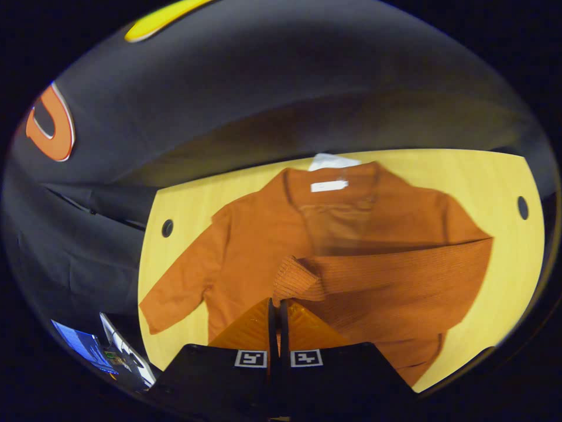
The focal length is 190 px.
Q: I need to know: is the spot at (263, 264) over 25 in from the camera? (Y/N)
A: N
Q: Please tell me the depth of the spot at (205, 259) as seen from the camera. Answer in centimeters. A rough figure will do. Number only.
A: 34
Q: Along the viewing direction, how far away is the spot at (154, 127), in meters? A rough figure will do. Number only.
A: 0.18
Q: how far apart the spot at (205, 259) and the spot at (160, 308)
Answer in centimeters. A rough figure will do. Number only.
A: 24
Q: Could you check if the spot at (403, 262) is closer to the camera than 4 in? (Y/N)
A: N
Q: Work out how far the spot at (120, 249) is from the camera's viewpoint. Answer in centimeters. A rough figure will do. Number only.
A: 60
